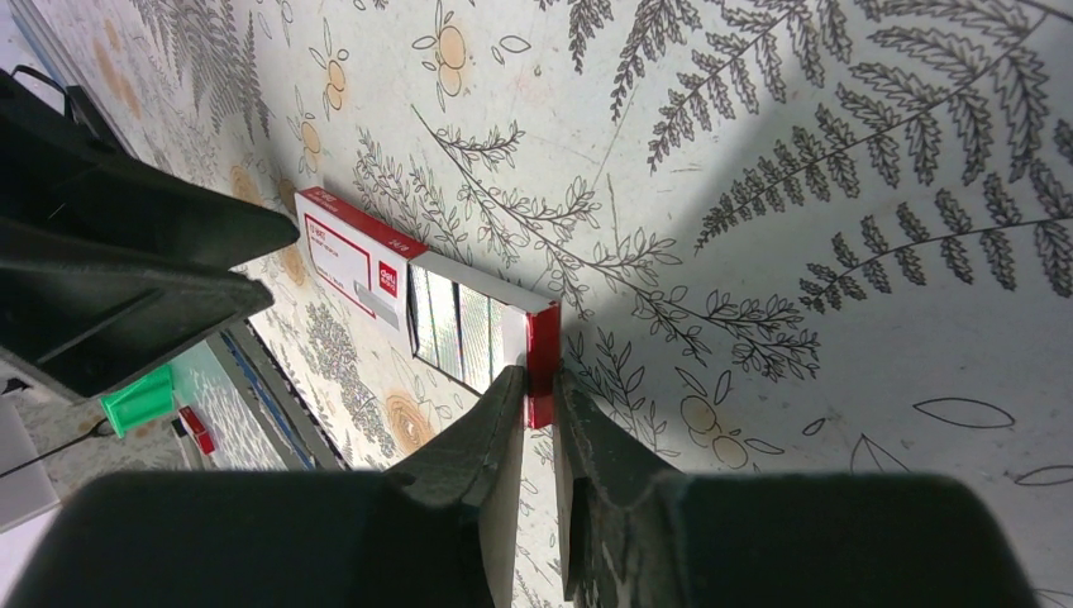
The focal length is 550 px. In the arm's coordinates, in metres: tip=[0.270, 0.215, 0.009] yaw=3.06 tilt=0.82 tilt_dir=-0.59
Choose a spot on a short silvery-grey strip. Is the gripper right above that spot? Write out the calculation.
Short silvery-grey strip: pixel (440, 288)
Spot straight below the gripper: (553, 368)
Offset right in the image ~ -0.036 m
Offset up in the image ~ 0.017 m
Image right, in the arm's axes = (cos(yaw), sin(yaw)) = (cos(3.06), sin(3.06)) = (-0.997, 0.082)
Image up, in the arm's axes = (-sin(yaw), cos(yaw)) = (-0.082, -0.997)
Move = offset right * image right + offset up * image up = -0.036 * (-0.997, 0.082) + 0.017 * (-0.082, -0.997) = (0.034, -0.020) m
Goal = tip + move = (0.270, 0.215) + (0.034, -0.020) = (0.304, 0.195) m
Length of the move = sqrt(0.034**2 + (-0.020)**2) = 0.039 m
Lined up (within 0.02 m)? 0.039 >= 0.02, so no
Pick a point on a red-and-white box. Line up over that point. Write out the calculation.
Red-and-white box: pixel (363, 253)
Spot straight below the gripper: (553, 368)
Offset right in the image ~ -0.075 m
Offset up in the image ~ 0.017 m
Image right, in the arm's axes = (cos(yaw), sin(yaw)) = (cos(3.06), sin(3.06)) = (-0.997, 0.082)
Image up, in the arm's axes = (-sin(yaw), cos(yaw)) = (-0.082, -0.997)
Move = offset right * image right + offset up * image up = -0.075 * (-0.997, 0.082) + 0.017 * (-0.082, -0.997) = (0.073, -0.023) m
Goal = tip + move = (0.270, 0.215) + (0.073, -0.023) = (0.343, 0.192) m
Length of the move = sqrt(0.073**2 + (-0.023)**2) = 0.077 m
Lined up already (within 0.02 m)? 0.077 >= 0.02, so no
